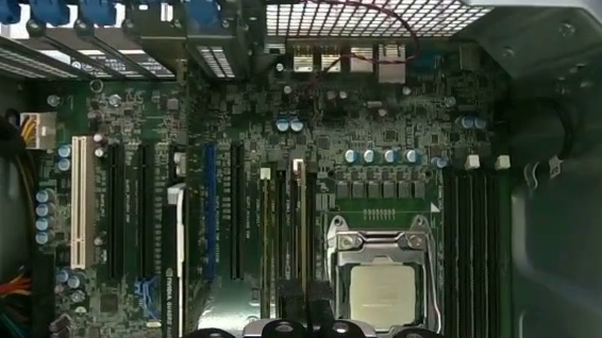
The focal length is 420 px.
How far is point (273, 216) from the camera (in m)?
0.28
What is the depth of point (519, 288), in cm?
28.0
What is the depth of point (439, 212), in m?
0.29
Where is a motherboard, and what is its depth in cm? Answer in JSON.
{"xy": [195, 195], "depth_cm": 22.7}
